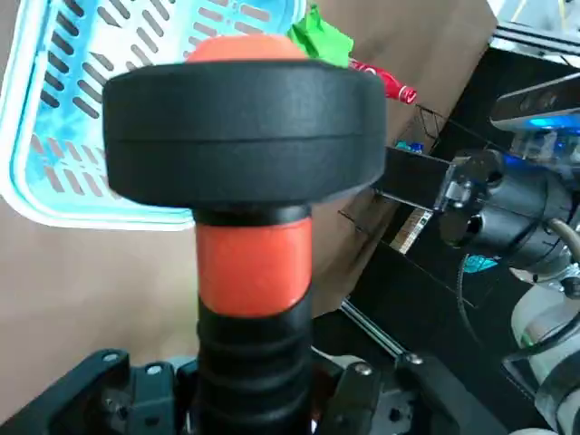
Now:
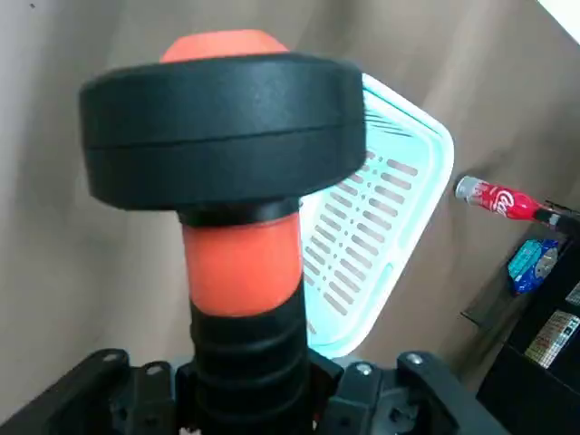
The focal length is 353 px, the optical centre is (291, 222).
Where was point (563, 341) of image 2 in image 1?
[418, 230]
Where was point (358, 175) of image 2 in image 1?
[212, 28]
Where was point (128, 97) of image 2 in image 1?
on the gripper
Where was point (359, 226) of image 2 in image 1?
hidden
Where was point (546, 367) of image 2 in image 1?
[404, 253]
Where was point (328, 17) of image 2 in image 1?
out of view
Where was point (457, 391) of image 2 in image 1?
on the gripper
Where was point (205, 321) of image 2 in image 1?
on the gripper
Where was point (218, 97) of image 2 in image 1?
moved
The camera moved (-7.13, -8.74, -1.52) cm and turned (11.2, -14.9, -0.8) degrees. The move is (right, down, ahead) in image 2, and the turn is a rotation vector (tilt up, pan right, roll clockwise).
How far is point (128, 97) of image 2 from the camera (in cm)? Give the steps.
Same point in image 1: it moves with the camera, so can't triangulate
Estimated depth ≈ 6.7 cm
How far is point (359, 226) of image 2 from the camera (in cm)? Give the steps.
Same point in image 1: hidden, so can't triangulate
Estimated depth ≈ 49.9 cm
